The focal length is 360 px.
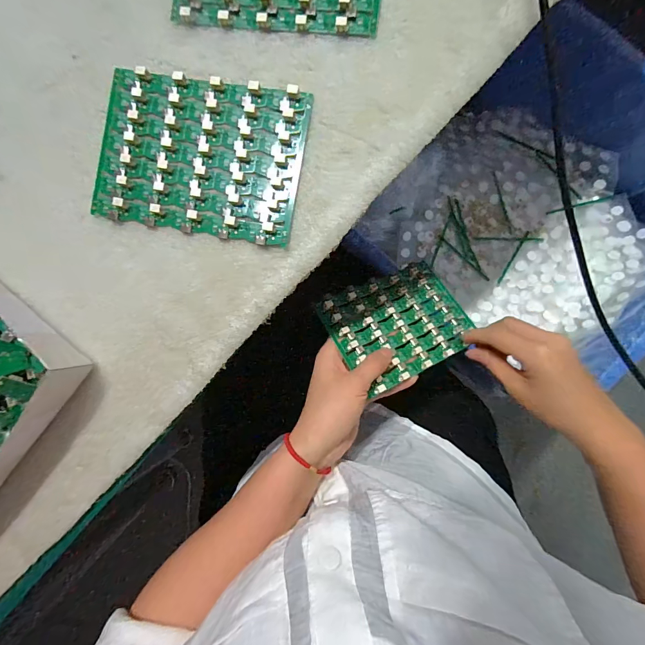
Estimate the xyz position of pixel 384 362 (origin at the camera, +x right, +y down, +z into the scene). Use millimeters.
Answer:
(60, 39, 349)

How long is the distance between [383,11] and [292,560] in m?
0.40

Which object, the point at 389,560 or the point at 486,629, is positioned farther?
the point at 389,560

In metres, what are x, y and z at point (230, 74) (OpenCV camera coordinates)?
(-0.071, -0.191, 0.279)

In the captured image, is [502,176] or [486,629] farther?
[502,176]

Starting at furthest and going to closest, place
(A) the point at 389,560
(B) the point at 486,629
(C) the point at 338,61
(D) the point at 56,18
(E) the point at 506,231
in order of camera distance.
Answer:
(E) the point at 506,231, (D) the point at 56,18, (C) the point at 338,61, (A) the point at 389,560, (B) the point at 486,629

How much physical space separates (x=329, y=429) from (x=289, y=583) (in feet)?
0.36

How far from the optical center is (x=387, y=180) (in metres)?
0.27

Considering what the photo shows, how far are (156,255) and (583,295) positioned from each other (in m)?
0.62

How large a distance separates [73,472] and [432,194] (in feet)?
2.06

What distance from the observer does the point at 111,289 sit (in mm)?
296

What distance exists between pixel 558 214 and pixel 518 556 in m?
0.57

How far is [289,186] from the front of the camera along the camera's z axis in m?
0.27

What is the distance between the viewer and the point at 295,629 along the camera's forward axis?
0.21m

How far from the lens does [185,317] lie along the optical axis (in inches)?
11.48

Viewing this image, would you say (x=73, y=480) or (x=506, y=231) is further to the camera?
(x=506, y=231)

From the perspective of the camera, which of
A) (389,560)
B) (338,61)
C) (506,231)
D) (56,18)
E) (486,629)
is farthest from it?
(506,231)

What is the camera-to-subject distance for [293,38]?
27.3cm

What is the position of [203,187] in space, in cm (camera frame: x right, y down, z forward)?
(-9.1, -10.4, 27.8)

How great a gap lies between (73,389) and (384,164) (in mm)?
297

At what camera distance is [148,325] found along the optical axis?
11.62 inches

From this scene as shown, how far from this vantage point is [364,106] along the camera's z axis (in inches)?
10.71

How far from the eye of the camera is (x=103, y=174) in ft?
0.93
